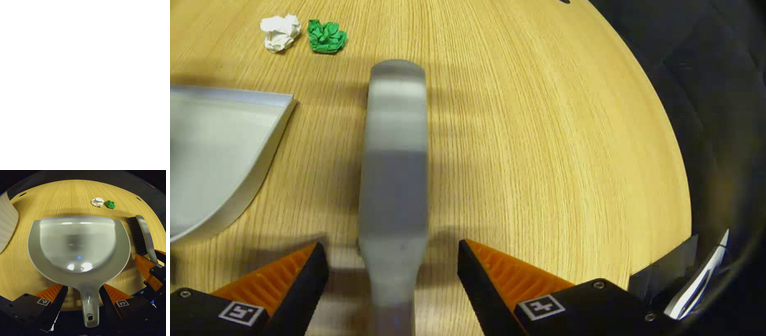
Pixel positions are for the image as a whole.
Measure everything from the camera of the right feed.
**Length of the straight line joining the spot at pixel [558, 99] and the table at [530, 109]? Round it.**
About 5 centimeters

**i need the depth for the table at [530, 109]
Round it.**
About 24 centimeters

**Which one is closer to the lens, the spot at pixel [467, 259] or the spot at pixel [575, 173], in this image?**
The spot at pixel [467, 259]

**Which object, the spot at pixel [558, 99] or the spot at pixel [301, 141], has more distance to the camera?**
The spot at pixel [558, 99]

